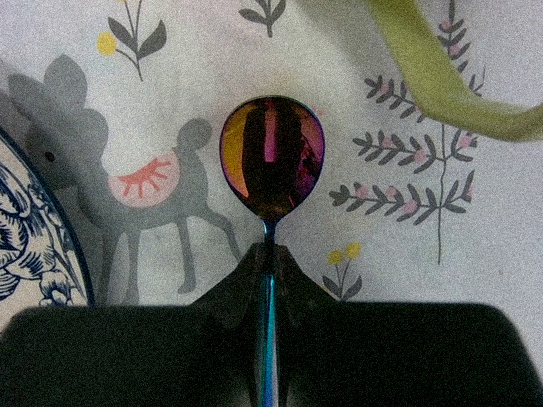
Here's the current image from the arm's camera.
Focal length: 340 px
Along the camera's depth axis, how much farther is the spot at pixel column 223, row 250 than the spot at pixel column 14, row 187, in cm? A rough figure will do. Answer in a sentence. The extra depth of the spot at pixel column 223, row 250 over the spot at pixel column 14, row 187 is 3 centimetres.
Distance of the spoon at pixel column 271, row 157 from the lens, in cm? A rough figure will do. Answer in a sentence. In this image, the depth of the spoon at pixel column 271, row 157 is roughly 12 centimetres.
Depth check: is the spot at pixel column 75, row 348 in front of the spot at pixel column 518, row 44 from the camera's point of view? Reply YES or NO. YES
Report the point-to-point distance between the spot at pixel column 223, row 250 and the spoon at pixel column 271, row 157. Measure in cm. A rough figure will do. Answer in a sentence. The real-world distance between the spot at pixel column 223, row 250 and the spoon at pixel column 271, row 157 is approximately 5 centimetres.
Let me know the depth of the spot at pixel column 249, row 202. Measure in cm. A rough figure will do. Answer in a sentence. The distance between the lens and the spot at pixel column 249, row 202 is 13 centimetres.
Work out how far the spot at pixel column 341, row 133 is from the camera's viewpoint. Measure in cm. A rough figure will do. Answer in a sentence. From where the picture was taken, the spot at pixel column 341, row 133 is about 14 centimetres away.
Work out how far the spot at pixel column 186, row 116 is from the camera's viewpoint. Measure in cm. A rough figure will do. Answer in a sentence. The spot at pixel column 186, row 116 is at a depth of 13 centimetres.
